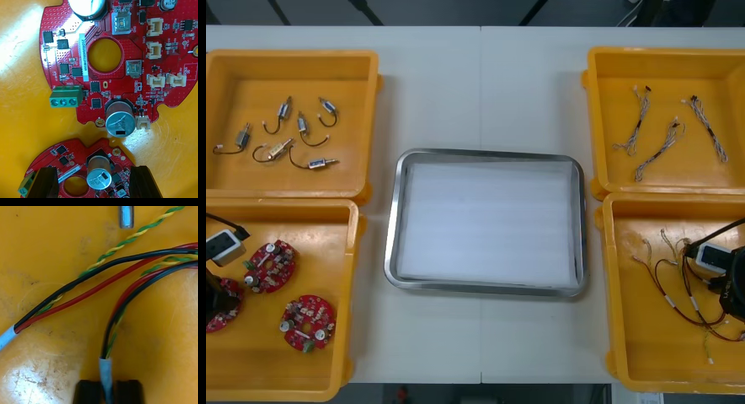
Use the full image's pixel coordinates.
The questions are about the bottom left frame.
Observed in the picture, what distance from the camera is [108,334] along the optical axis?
0.313 ft

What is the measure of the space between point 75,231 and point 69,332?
40 millimetres

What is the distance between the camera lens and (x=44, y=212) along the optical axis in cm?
7.8

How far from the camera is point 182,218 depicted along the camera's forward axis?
0.075m

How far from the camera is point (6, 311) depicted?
3.72 inches

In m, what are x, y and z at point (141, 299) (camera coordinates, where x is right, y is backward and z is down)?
(0.016, -0.089, -0.002)

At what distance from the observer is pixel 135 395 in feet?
0.313

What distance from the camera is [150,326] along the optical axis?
93 mm

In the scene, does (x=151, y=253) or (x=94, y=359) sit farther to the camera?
(x=94, y=359)

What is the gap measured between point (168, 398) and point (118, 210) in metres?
0.082

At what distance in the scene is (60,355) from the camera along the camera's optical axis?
101mm

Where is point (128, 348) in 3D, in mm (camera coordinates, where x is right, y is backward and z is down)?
(12, -98, 17)

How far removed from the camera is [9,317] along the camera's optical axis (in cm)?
9.5

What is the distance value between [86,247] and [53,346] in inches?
1.72

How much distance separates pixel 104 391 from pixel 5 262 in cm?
6.5

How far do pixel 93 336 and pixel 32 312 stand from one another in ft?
0.083

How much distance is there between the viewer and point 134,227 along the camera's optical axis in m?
0.078

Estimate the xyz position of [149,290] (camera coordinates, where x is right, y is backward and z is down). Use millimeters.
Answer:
(19, -87, -6)

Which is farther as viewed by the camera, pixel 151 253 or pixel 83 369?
pixel 83 369

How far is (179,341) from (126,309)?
2.5cm
